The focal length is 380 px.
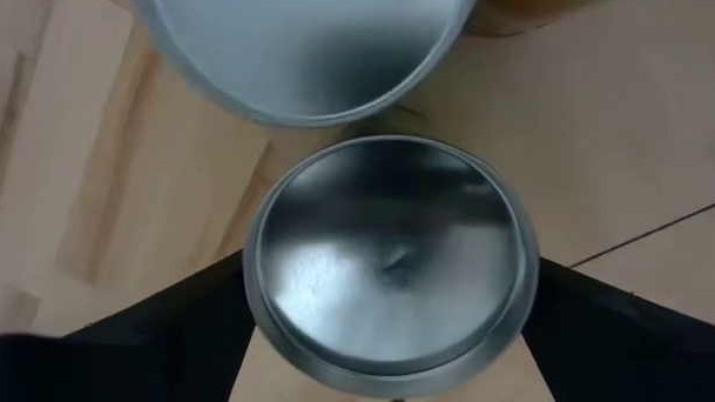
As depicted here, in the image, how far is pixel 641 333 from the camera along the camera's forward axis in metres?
0.063

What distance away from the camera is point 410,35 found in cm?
7.3

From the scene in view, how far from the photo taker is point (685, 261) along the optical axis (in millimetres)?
239

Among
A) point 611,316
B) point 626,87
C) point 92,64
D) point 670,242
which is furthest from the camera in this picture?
point 670,242

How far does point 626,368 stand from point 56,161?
270 mm

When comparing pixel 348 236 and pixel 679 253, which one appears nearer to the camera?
pixel 348 236

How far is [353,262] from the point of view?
0.082 meters

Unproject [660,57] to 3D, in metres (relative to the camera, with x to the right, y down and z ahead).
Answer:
(0.132, -0.063, 0.165)

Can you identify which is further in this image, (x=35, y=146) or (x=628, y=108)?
(x=35, y=146)

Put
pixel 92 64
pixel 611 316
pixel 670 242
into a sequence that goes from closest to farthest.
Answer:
pixel 611 316, pixel 92 64, pixel 670 242

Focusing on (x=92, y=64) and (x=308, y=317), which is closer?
(x=308, y=317)

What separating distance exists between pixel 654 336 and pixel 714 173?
17.4 centimetres

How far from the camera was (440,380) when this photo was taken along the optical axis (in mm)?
79

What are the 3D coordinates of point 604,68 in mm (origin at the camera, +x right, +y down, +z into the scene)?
(109, -58, 167)

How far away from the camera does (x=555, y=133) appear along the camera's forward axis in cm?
17.5

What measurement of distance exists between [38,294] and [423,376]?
268mm

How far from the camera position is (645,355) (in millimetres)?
63

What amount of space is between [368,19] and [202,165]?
172 mm

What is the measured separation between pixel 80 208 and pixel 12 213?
0.040 m

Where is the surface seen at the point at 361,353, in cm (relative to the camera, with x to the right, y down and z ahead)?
(0.1, 3.2, 8.0)

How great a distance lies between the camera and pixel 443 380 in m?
0.079

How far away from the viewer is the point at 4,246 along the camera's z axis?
22.7 centimetres

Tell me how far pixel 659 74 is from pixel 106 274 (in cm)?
31.5
